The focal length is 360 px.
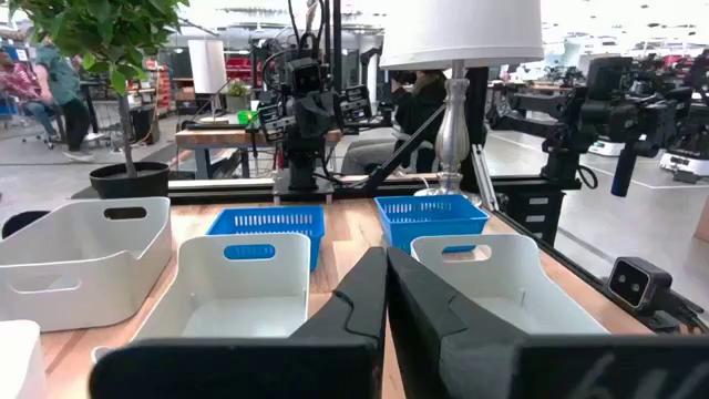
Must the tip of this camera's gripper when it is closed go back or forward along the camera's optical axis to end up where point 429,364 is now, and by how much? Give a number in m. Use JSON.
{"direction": "back", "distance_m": 0.043}

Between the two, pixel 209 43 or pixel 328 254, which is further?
pixel 209 43

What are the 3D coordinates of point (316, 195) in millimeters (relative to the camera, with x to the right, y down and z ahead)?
(-84, -14, 743)

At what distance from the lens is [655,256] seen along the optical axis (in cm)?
232.3

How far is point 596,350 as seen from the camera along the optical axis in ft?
0.11

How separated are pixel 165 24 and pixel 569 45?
14.299 feet

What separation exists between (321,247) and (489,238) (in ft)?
0.84

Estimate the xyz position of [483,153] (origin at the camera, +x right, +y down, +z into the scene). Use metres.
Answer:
(0.270, -0.104, 0.762)

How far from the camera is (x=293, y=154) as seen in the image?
2.416 ft

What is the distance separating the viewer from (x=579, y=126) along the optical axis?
2.557 ft

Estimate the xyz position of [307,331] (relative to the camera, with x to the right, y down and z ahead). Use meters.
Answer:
(-0.008, 0.021, 0.058)

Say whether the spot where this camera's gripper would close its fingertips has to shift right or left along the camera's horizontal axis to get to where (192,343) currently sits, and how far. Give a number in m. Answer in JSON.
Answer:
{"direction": "left", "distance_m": 0.026}

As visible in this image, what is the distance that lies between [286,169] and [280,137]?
0.456ft

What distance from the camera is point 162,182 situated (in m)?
0.60

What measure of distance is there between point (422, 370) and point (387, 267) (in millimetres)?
26

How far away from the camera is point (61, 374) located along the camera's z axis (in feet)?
1.04

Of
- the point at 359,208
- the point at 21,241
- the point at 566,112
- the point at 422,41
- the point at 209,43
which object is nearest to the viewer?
the point at 21,241

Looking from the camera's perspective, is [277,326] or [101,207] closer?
[277,326]

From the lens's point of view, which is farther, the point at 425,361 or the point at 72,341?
the point at 72,341

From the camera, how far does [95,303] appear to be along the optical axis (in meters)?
0.36

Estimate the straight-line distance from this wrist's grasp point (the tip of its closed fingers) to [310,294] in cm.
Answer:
34.9

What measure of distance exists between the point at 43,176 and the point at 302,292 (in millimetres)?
4508

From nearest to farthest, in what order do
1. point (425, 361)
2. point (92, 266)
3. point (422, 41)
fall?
1. point (425, 361)
2. point (92, 266)
3. point (422, 41)

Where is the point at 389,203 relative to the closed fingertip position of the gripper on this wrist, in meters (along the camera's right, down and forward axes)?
(0.044, -0.017, 0.489)

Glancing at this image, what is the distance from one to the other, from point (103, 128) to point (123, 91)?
533.4 centimetres

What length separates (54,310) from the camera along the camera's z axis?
0.36m

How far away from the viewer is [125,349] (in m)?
0.03
